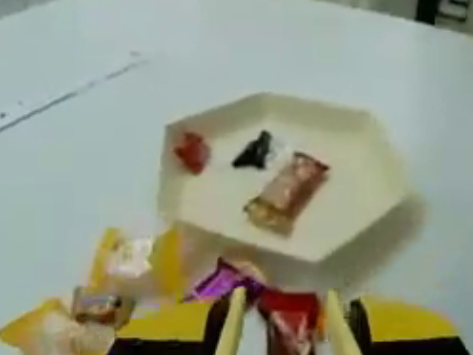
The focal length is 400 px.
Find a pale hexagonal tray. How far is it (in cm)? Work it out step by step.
Pixel: (363, 187)
Edge pixels: (163, 150), (402, 200)
Size in pixels = √((402 - 163)² + (200 - 150)²) = 244 px
Physical size ≈ 20.3 cm
Distance = focal length · physical size / size in pixels = 400 · 20.3 / 244 = 33.3 cm
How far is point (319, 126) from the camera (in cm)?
40.2
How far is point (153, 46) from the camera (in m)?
0.624
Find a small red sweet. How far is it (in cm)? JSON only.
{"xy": [189, 149], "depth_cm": 34.3}
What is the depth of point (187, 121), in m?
0.367
